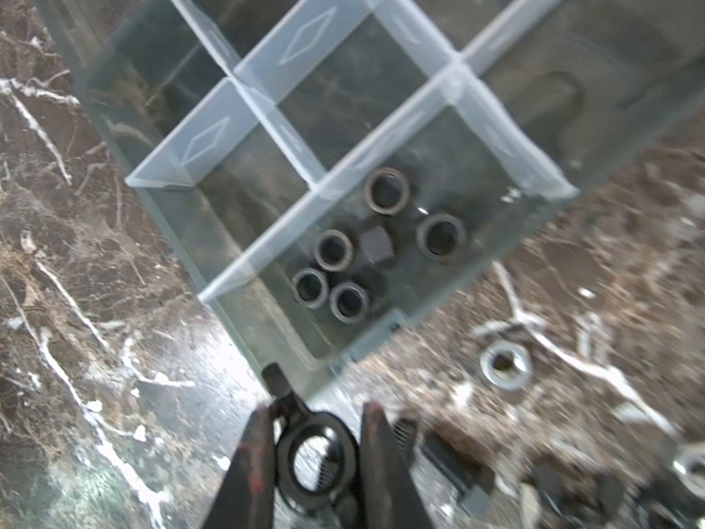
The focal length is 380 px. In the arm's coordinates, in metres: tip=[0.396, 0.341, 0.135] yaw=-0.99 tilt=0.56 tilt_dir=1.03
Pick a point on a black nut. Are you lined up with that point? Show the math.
Black nut: pixel (311, 496)
Spot straight below the gripper: (319, 429)
Error right in the picture ≈ 0.004 m
Error up in the picture ≈ -0.001 m
Picture right, in the arm's axes = (cos(yaw), sin(yaw)) = (cos(-0.99), sin(-0.99)) = (0.549, -0.836)
Picture up, in the arm's axes = (-sin(yaw), cos(yaw)) = (0.836, 0.549)
Move = error right · picture right + error up · picture up = 0.004 · (0.549, -0.836) + (-0.001) · (0.836, 0.549) = (0.001, -0.004) m
Goal = tip + move = (0.396, 0.341) + (0.001, -0.004) = (0.397, 0.337) m
Distance to move = √(0.001² + (-0.004)²) = 0.004 m
Lined up (within 0.02 m)? 0.004 < 0.02, so yes
